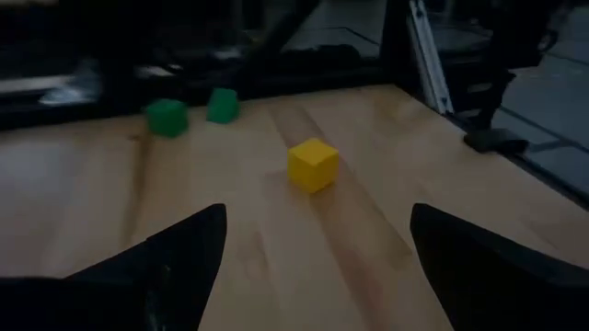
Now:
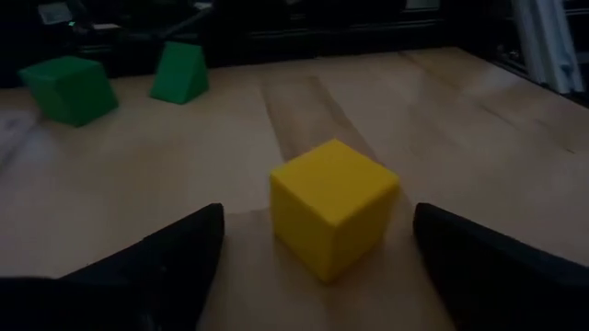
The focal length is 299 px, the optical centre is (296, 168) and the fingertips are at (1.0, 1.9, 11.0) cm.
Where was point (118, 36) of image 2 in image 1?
[182, 83]
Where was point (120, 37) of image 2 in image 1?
[183, 84]
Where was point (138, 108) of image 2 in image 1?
[201, 126]
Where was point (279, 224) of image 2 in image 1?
[291, 173]
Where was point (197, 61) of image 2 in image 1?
[233, 98]
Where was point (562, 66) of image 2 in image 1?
[441, 98]
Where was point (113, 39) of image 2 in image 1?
[181, 86]
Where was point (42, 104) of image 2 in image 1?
[151, 125]
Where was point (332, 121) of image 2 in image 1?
[312, 131]
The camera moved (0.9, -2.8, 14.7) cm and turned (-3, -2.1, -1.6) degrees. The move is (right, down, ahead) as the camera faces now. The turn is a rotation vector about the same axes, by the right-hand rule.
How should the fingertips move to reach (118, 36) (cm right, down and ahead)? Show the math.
In image 1: (182, 83)
Lens distortion: small
Without the rotation = (182, 83) rotated by (3, 2.1, 1.6) degrees = (195, 64)
Parallax in x = 195 - 118 = 77 px
Pixels from centre = 195 - 296 = -101 px
Depth = (focal length * move right - pixels from centre * move ahead) / parallax = (299 * 0.9 - (-101) * 14.7) / 77 = (269.1 - (-1484.7)) / 77 = 1753.8 / 77 = 22.8 cm
Right of the camera: about -13.8 cm
Down from the camera: about -10.2 cm
Offset = (right, down, depth) - fingertips = (-13.8, -10.2, 22.8) - (1.0, 1.9, 11.0) = (-14.8, -12.1, 11.8) cm
Between the fingers? no
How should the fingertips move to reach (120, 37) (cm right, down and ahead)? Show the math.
In image 1: (183, 84)
Lens distortion: small
Without the rotation = (183, 84) rotated by (3, 2.1, 1.6) degrees = (196, 65)
Parallax in x = 196 - 120 = 76 px
Pixels from centre = 196 - 296 = -100 px
Depth = (focal length * move right - pixels from centre * move ahead) / parallax = (299 * 0.9 - (-100) * 14.7) / 76 = (269.1 - (-1470)) / 76 = 1739.1 / 76 = 22.9 cm
Right of the camera: about -13.7 cm
Down from the camera: about -10.2 cm
Offset = (right, down, depth) - fingertips = (-13.7, -10.2, 22.9) - (1.0, 1.9, 11.0) = (-14.7, -12.1, 11.9) cm
Between the fingers? no
